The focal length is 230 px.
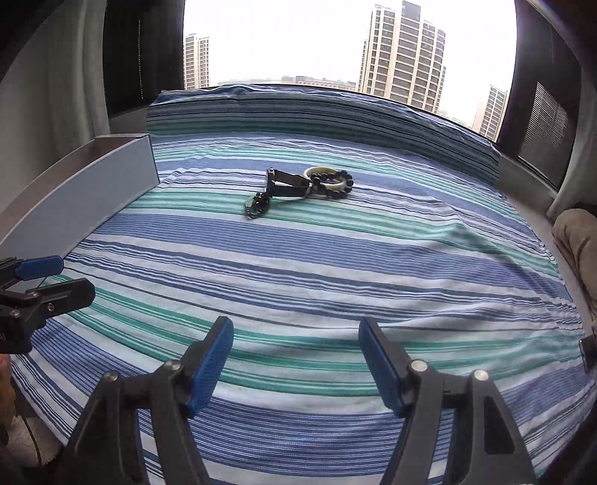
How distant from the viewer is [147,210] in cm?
29.9

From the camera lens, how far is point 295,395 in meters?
0.148

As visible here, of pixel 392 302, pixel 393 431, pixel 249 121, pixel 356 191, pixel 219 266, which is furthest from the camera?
pixel 249 121

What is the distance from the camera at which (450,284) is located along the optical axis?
228mm

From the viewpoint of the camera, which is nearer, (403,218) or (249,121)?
(403,218)

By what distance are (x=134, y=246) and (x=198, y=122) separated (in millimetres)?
524

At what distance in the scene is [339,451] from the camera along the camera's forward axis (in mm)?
117

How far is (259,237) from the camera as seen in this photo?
26.7 cm

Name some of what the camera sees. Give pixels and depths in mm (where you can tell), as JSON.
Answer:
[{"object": "pale bangle", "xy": [325, 175]}, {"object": "dark beaded bracelet", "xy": [345, 183]}, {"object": "wide window", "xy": [299, 41]}, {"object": "small green pendant", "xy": [256, 207], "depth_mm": 301}]

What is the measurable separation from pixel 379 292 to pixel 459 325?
100mm

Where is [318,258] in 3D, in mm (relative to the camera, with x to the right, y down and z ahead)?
(26, 1, 248)

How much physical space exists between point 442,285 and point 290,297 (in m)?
0.178

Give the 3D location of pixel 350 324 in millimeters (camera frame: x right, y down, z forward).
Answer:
(50, 60, 195)

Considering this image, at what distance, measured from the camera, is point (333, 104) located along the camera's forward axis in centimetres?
52.0

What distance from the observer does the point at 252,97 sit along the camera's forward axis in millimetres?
529

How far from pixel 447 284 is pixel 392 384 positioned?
0.714ft

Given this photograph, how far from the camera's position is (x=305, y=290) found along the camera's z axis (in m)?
0.217

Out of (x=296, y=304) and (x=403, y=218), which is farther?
(x=403, y=218)
